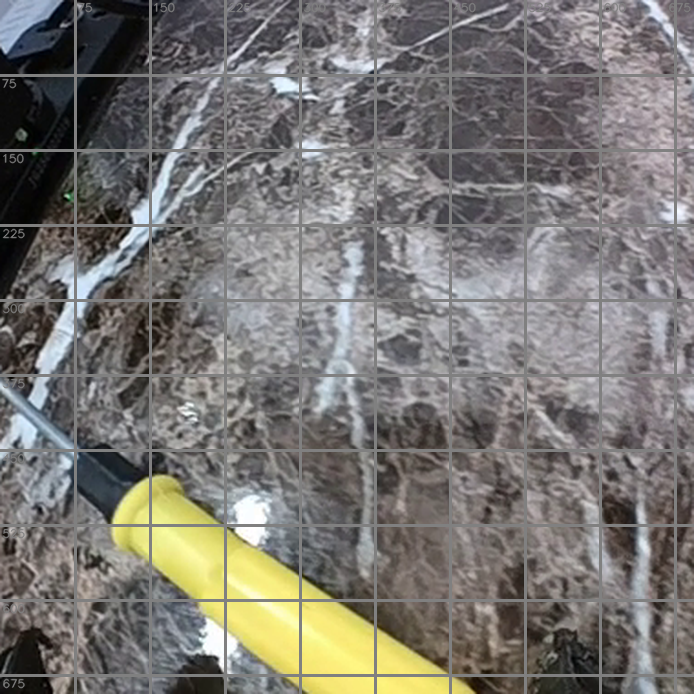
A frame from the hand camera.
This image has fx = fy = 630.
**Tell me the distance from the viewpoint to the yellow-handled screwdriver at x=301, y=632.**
Roughly 0.103 m.

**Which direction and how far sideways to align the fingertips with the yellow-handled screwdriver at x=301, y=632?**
0.003 m to the right, approximately.

